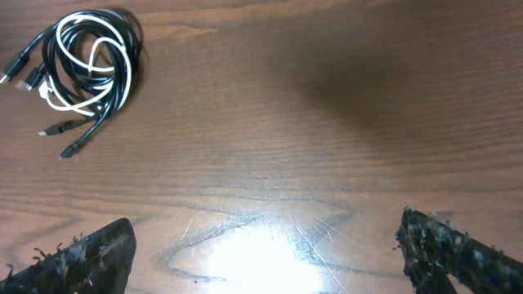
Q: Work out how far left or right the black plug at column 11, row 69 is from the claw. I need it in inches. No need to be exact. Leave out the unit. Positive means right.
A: -11
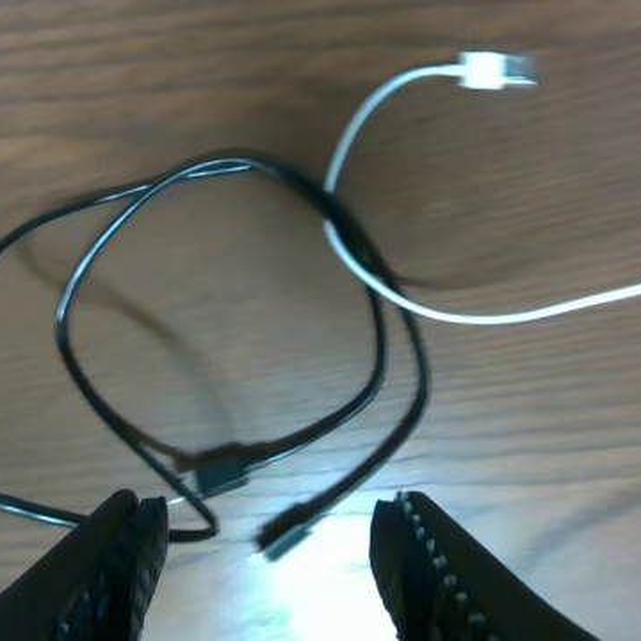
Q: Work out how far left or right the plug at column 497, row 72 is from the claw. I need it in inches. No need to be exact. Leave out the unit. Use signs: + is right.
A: +4
